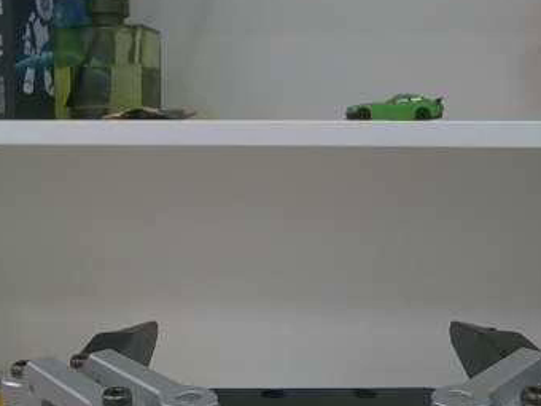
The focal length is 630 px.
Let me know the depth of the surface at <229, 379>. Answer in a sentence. I'd say 0.722m.
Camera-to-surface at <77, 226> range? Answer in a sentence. The camera is 0.726m from the surface at <77, 226>.
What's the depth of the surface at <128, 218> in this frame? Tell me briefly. Approximately 0.718m.
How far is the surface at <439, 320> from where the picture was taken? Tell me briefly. Roughly 0.689m.
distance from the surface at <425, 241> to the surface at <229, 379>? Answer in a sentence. They're about 0.272m apart.
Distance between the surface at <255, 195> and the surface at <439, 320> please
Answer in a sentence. I get 0.245m.
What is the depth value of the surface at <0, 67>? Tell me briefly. Looks like 0.520m.
